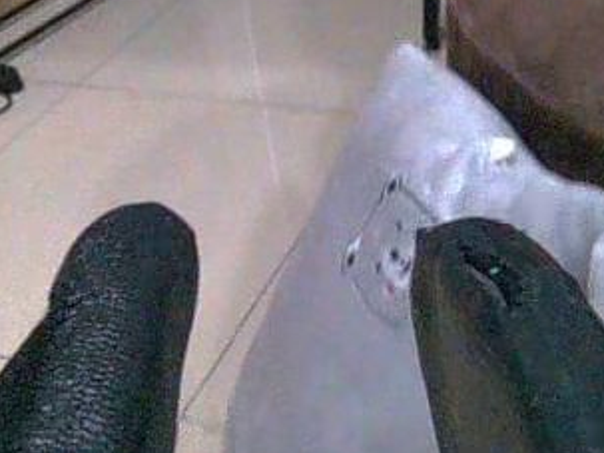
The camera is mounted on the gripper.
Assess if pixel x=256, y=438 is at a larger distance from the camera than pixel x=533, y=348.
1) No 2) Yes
2

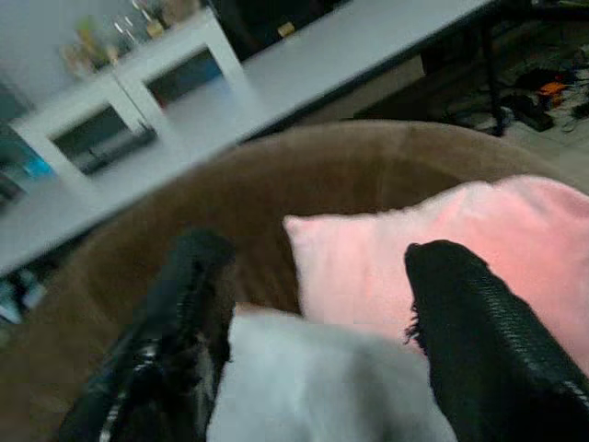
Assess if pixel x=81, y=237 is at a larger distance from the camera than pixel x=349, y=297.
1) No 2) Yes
2

